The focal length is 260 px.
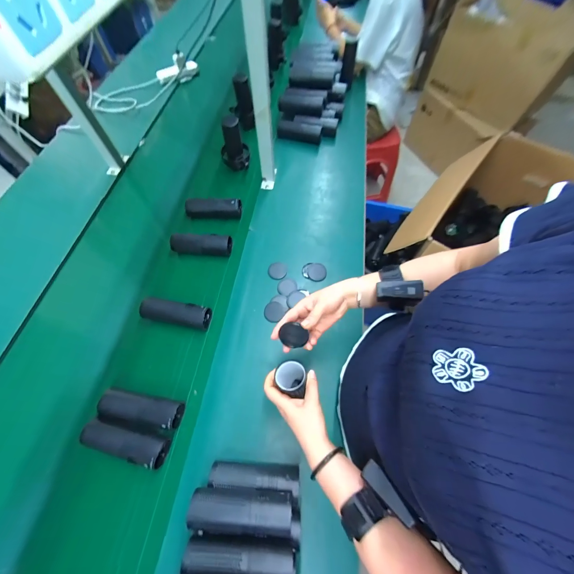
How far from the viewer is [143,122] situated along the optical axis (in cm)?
109.7

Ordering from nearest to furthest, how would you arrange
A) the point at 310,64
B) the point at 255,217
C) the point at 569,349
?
the point at 569,349 < the point at 255,217 < the point at 310,64

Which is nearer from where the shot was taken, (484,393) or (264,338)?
(484,393)

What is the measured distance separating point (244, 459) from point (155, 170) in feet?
4.044

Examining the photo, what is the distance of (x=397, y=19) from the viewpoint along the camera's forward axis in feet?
3.920

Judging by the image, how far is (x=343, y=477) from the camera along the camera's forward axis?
0.339 metres

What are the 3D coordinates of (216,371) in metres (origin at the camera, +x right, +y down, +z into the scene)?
(-0.163, 0.195, 0.600)

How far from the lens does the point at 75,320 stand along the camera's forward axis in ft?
4.980

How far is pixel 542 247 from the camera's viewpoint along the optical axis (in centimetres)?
21.4

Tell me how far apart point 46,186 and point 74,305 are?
0.743 m

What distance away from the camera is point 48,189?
1.015 m

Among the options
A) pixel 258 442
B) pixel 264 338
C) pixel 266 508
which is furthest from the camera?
pixel 264 338

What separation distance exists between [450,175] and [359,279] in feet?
3.023

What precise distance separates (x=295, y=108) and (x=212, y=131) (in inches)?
15.16

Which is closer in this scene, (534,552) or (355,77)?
(534,552)

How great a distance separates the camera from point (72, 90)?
2.371ft

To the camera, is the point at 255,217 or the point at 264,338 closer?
the point at 264,338

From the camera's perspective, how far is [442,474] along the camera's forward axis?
7.38 inches

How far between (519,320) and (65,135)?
1.508 metres

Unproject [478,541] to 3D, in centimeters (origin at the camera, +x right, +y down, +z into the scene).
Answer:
(12.0, 15.9, 16.2)

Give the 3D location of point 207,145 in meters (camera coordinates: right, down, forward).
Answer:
(-0.360, -0.641, 1.174)

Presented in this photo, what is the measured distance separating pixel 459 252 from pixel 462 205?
940 millimetres

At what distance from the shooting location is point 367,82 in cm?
130.2
